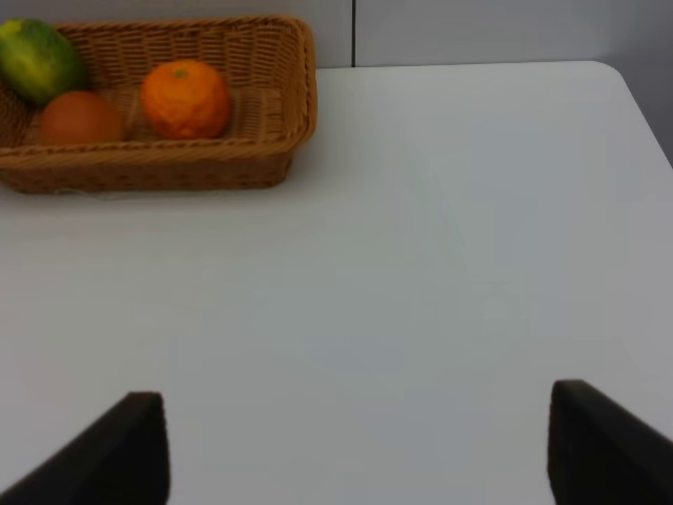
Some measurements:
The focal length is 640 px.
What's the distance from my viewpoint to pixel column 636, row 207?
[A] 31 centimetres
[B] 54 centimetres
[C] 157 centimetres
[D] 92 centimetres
B
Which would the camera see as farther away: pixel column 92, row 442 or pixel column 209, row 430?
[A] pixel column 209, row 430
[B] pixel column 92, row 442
A
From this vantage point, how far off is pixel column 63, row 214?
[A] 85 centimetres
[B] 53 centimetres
B
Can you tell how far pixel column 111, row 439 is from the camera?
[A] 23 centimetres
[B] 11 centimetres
B
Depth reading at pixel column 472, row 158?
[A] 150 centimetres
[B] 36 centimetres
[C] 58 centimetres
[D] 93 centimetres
C
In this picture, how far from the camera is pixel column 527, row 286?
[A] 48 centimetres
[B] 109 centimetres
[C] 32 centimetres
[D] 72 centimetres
A
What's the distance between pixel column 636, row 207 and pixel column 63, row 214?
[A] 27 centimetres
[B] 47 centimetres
B
